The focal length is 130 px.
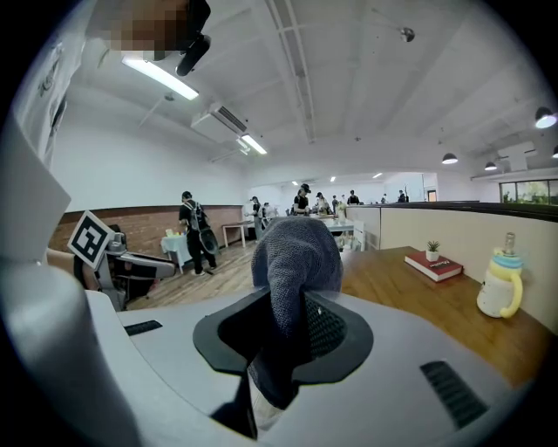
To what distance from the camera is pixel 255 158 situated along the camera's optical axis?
469.2 centimetres

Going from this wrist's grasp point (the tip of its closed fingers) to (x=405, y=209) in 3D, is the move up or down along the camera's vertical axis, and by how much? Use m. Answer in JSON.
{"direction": "up", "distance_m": 0.139}

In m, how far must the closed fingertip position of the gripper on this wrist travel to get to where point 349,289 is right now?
0.440

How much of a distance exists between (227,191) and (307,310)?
4.606 m

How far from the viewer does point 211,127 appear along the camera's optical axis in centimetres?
200.5

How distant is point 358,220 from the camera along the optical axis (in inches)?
75.00

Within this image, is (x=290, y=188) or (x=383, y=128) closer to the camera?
(x=383, y=128)

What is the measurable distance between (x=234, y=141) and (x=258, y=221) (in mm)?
2627

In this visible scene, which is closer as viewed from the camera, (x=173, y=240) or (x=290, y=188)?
(x=173, y=240)

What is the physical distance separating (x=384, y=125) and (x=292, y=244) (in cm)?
512.9

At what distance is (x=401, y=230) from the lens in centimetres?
80.0

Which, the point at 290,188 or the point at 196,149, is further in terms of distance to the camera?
the point at 290,188

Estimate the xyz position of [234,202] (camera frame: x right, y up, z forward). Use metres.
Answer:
(-1.841, 0.675, 4.420)

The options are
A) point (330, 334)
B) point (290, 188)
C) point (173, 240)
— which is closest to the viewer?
point (330, 334)

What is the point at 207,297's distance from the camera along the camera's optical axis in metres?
1.509

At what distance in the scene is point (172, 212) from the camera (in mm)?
2380

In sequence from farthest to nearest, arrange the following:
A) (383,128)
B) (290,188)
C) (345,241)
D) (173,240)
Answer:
(290,188) > (383,128) > (173,240) > (345,241)

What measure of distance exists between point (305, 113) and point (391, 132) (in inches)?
123.88

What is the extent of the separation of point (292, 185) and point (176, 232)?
4.240 m

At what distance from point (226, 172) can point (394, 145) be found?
18.765ft

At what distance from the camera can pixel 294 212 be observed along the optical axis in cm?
267.3

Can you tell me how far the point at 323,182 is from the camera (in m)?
4.890

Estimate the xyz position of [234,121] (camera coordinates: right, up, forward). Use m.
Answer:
(-0.981, 1.882, 2.021)

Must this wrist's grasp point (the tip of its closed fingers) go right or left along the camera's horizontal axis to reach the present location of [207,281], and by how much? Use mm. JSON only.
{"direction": "left", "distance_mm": 1327}

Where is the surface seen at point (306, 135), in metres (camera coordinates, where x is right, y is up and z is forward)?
(0.613, 2.648, 3.591)

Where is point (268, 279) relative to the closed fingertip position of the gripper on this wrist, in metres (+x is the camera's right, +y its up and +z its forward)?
(-0.007, 0.009, -0.012)

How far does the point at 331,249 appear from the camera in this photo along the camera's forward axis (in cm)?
11.0
